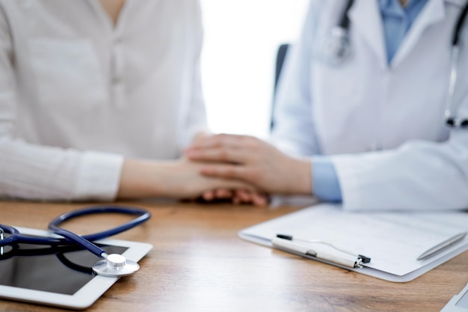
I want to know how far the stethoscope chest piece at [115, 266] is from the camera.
Estimated at 665 millimeters.
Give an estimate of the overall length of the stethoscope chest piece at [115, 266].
45 millimeters end to end.
